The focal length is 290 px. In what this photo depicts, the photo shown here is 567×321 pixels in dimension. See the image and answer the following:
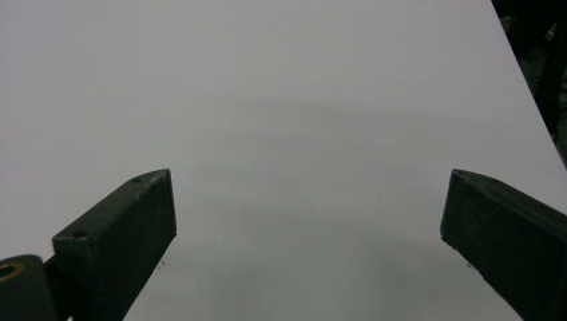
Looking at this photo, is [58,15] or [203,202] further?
[58,15]

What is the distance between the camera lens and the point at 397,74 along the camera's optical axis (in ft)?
0.56

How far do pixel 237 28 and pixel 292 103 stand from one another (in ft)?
0.27

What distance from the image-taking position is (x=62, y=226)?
12.7cm

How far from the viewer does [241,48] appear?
189 mm

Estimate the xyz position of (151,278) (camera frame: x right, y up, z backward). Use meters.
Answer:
(-0.052, -0.047, -0.114)

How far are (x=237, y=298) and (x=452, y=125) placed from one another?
133 mm

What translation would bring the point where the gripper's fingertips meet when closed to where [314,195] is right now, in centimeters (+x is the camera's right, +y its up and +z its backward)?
(0.6, -1.0, -1.9)

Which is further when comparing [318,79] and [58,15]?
[58,15]

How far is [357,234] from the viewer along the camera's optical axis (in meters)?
0.12

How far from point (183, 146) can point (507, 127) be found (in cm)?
16.6

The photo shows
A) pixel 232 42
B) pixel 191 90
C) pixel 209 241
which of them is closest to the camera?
pixel 209 241

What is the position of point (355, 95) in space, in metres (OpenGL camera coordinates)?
(0.041, 0.036, -0.164)

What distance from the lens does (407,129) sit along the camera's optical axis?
150mm

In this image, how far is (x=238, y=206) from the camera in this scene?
0.426 feet

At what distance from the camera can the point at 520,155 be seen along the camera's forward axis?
0.14 metres

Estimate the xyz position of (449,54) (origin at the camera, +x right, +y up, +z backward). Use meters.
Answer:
(0.104, 0.066, -0.180)

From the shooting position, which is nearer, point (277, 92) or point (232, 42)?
point (277, 92)

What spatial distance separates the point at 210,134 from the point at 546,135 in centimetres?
17.0

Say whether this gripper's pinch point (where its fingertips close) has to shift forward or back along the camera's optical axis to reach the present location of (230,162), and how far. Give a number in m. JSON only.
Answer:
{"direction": "forward", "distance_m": 0.030}

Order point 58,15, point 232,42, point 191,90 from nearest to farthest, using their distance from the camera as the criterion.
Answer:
1. point 191,90
2. point 232,42
3. point 58,15

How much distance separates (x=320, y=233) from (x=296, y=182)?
0.03m

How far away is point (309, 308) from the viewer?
10.7cm

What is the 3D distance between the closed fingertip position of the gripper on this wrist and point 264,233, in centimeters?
3.2

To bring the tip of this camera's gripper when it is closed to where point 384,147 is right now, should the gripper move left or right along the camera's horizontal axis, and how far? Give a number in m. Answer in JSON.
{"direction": "right", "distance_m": 0.041}

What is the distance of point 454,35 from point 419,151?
4.02 inches

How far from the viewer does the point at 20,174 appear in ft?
0.47
